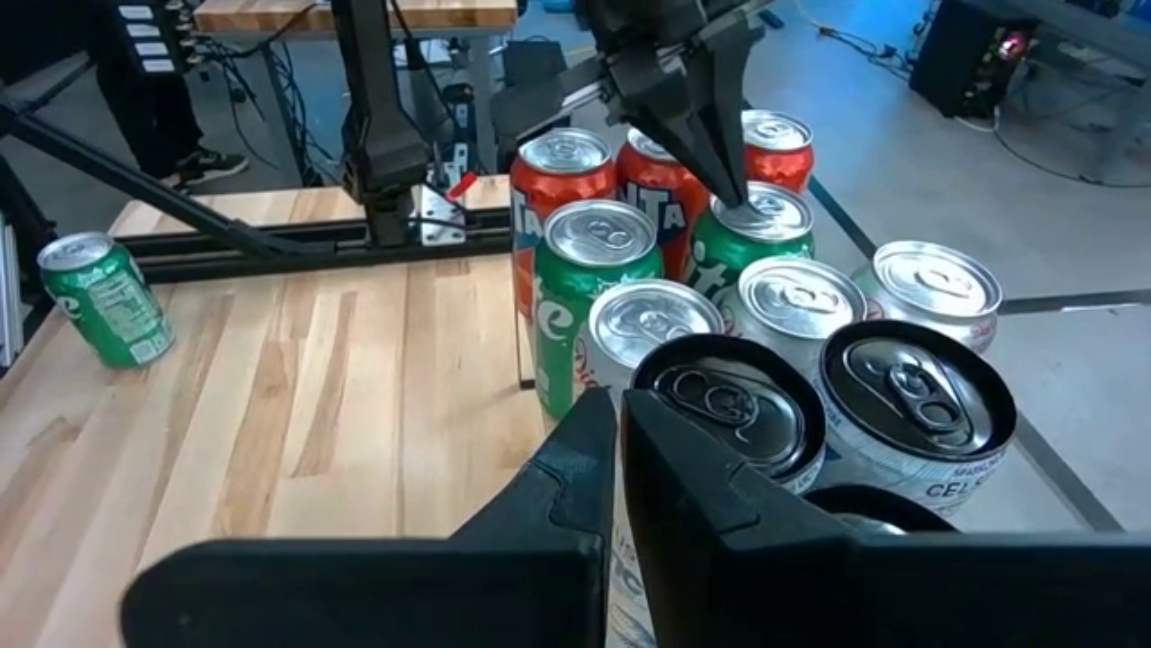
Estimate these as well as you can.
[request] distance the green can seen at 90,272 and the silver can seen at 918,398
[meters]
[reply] About 0.60 m
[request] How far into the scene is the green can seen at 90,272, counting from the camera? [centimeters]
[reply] About 49 cm
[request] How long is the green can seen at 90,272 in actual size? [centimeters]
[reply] About 13 cm
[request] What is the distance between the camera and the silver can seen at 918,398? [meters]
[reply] About 0.17 m
